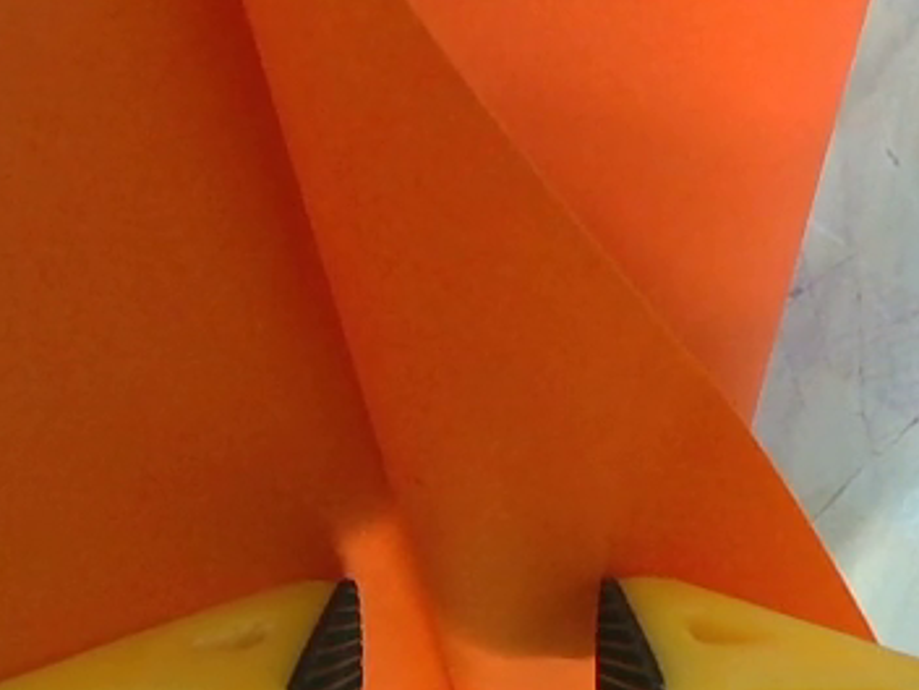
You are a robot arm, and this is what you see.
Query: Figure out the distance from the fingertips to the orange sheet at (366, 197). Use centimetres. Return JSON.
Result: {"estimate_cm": 4.5}
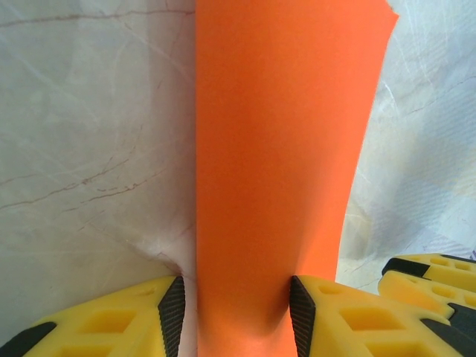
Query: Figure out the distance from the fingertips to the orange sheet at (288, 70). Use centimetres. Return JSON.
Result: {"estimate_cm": 6.7}
